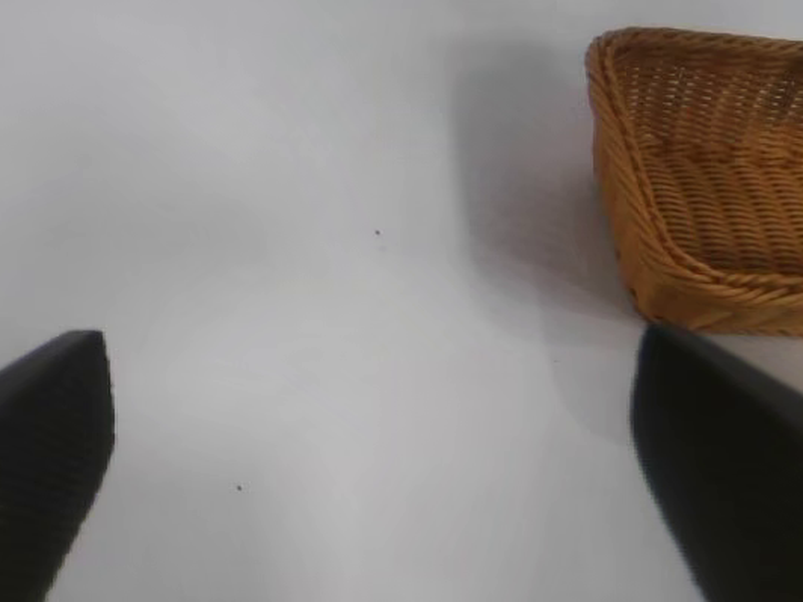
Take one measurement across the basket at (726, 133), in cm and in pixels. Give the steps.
Actual size ≈ 17.8 cm
Edge pixels: (721, 35), (721, 331)
Apparent size = 331 − 35 = 296 px
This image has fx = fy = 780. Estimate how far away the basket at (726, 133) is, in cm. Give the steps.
Depth = focal length × actual size ÷ apparent size = 780 × 17.8 ÷ 296 = 46.9 cm
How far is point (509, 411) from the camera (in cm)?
40.2
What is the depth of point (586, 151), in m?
0.525
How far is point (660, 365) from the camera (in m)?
0.115
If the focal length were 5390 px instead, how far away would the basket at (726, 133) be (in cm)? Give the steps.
Depth = focal length × actual size ÷ apparent size = 5390 × 17.8 ÷ 296 = 324.1 cm
